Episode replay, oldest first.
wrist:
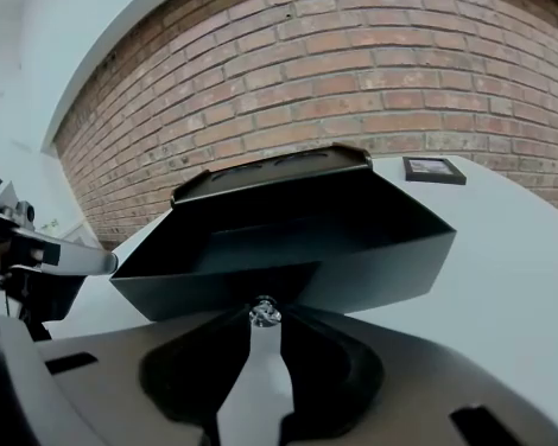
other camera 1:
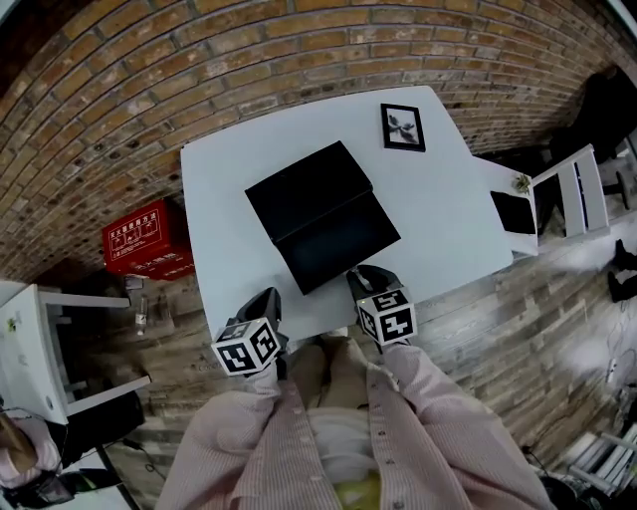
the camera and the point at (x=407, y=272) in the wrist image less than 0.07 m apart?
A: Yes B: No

B

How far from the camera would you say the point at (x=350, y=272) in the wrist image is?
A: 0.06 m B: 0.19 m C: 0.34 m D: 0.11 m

D

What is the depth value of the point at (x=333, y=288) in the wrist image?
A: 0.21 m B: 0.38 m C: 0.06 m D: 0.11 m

D

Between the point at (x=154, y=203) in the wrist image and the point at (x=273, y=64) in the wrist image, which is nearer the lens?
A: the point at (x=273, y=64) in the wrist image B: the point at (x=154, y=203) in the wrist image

A

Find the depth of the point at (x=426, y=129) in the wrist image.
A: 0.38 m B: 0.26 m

A

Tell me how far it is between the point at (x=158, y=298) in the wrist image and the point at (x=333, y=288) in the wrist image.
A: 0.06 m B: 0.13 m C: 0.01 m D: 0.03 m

B

